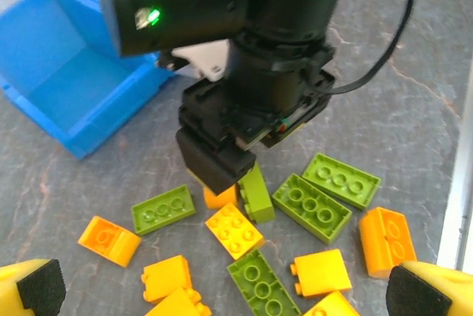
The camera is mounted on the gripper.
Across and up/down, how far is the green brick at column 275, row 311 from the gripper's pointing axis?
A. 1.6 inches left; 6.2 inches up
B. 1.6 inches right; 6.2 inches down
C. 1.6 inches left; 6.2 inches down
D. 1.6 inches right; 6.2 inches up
B
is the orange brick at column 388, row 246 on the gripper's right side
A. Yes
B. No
A
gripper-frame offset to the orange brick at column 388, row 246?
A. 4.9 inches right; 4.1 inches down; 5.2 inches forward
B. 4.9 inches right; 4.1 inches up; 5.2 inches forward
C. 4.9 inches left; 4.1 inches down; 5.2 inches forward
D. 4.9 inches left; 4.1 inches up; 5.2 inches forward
A
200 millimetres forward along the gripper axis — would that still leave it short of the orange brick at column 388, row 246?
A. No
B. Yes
A
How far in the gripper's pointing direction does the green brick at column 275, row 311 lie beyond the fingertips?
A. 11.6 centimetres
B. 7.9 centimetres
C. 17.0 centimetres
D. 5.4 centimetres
A
